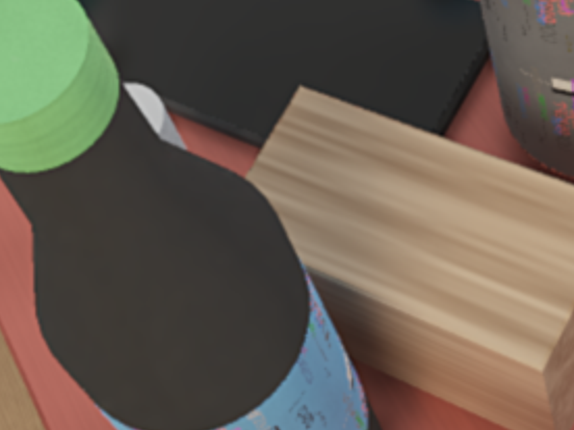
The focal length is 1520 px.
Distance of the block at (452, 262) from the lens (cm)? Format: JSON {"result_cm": 41.1}
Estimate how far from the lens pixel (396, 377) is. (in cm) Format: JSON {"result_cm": 46.6}
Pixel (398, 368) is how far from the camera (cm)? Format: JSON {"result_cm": 45.8}
